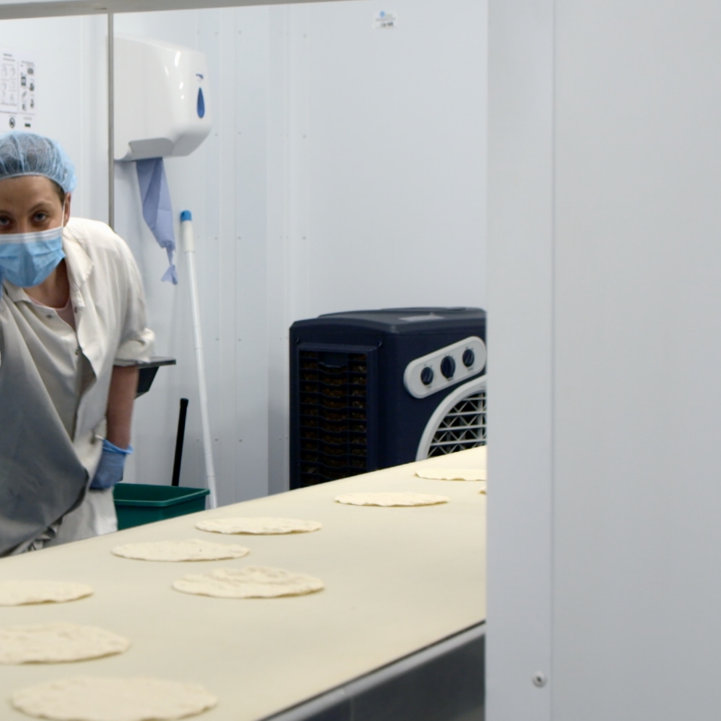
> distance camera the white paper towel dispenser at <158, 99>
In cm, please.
Approximately 427.2 cm.
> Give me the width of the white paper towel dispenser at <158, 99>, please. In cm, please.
Approximately 23.8 cm.
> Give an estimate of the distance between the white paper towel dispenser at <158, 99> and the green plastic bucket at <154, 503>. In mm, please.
Approximately 1072 mm.
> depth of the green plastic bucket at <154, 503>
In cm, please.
Approximately 378.4 cm.
